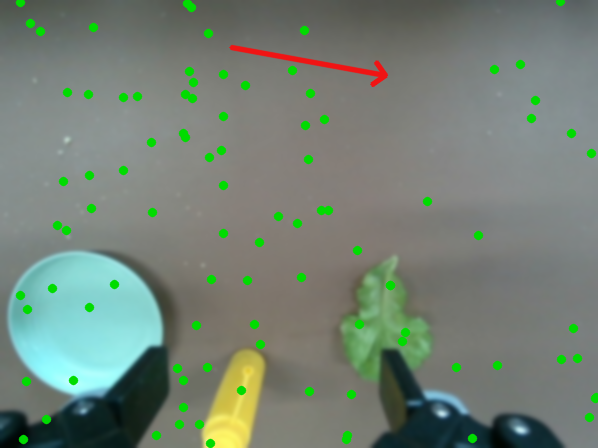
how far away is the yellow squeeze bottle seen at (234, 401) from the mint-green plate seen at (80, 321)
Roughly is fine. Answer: approx. 253 mm
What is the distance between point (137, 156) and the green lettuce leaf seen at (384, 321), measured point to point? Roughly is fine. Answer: approx. 376 mm
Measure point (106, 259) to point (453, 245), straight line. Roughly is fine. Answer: approx. 436 mm
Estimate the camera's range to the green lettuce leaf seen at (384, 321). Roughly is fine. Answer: approx. 467 mm
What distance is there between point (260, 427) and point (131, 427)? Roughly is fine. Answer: approx. 449 mm
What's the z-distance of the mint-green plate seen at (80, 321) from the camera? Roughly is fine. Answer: approx. 478 mm
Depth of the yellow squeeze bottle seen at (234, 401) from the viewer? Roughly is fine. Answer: approx. 374 mm
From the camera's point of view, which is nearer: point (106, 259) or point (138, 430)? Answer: point (138, 430)
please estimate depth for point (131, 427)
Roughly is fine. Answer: approx. 117 mm
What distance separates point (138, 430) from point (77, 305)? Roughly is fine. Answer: approx. 427 mm
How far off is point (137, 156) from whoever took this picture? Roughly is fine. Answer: approx. 449 mm
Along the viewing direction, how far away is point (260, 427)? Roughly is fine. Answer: approx. 509 mm
